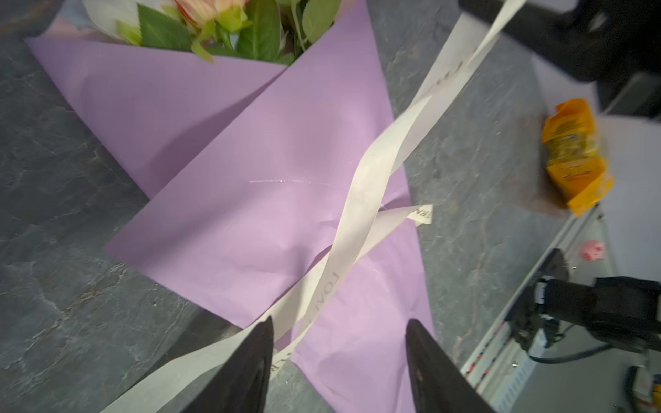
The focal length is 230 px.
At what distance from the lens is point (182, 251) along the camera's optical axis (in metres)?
0.151

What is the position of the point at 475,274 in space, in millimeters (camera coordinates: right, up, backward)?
(216, -102, -356)

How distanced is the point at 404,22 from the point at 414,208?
24.5 cm

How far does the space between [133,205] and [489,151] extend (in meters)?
0.469

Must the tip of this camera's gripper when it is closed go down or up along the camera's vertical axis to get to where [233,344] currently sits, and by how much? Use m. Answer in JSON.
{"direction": "down", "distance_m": 0.060}

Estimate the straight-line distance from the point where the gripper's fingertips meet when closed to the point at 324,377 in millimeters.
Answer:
146

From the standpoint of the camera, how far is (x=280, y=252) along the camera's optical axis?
0.189 m

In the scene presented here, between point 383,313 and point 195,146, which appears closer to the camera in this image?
point 195,146

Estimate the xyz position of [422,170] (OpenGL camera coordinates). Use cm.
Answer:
(12.1, 4.2, -32.0)

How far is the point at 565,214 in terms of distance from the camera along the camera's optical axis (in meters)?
0.480

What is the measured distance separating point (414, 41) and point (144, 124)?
335 millimetres

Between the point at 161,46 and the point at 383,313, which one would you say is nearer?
the point at 161,46

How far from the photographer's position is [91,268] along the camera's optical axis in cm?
17.6

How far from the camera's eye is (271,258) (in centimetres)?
18.5

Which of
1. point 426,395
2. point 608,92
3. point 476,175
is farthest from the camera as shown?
point 476,175

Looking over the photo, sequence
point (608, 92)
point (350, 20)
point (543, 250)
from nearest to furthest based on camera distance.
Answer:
point (608, 92), point (350, 20), point (543, 250)

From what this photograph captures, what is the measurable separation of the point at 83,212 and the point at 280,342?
17.8cm

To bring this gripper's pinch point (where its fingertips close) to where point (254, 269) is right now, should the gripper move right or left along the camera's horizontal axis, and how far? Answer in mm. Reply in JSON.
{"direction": "left", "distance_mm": 60}

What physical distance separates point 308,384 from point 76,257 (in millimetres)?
227

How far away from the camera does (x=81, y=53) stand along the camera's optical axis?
153mm

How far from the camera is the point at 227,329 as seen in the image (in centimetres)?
21.2

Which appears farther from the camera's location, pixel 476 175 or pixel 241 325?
pixel 476 175

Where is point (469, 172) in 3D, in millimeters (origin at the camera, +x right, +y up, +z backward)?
(209, 44, -360)

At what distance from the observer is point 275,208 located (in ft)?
0.614

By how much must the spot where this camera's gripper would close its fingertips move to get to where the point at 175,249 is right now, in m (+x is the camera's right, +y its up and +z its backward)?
(-0.101, 0.023, -0.054)

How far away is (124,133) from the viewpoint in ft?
0.540

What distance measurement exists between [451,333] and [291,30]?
39.2 centimetres
